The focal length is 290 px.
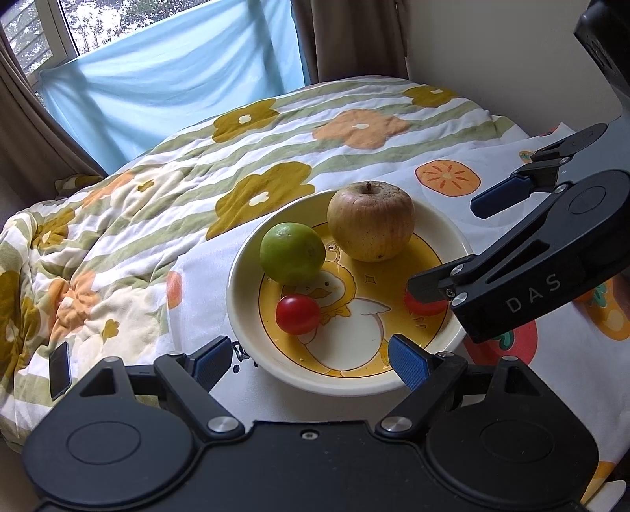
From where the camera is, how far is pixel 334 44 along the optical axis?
1.080m

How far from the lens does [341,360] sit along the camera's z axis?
0.206 meters

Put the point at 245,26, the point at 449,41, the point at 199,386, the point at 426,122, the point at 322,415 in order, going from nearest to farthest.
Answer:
the point at 199,386 → the point at 322,415 → the point at 426,122 → the point at 449,41 → the point at 245,26

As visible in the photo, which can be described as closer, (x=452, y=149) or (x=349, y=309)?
(x=349, y=309)

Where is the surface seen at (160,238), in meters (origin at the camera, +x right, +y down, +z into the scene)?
(-0.373, -0.090, 0.667)

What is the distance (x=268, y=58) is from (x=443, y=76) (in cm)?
86.0

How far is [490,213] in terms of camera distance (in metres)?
0.180

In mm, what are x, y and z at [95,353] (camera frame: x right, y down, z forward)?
(-448, 167, 477)

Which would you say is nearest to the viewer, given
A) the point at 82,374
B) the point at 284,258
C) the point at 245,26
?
the point at 284,258

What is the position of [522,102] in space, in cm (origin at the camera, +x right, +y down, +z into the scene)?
(78.0, -62.7, 72.3)

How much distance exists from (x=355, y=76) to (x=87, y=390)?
1.597 m

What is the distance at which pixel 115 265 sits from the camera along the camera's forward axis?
650 millimetres

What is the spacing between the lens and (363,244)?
0.221 metres

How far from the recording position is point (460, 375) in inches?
3.25

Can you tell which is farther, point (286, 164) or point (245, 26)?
point (245, 26)

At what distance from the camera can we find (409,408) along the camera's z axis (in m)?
0.068

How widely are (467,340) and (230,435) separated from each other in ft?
0.656

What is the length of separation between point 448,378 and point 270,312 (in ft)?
0.579

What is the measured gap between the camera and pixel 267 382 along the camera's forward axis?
0.210 m

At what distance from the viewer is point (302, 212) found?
11.15 inches

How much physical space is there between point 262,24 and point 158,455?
1612 mm

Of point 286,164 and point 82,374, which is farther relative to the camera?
point 286,164

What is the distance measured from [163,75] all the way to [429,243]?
57.23 inches
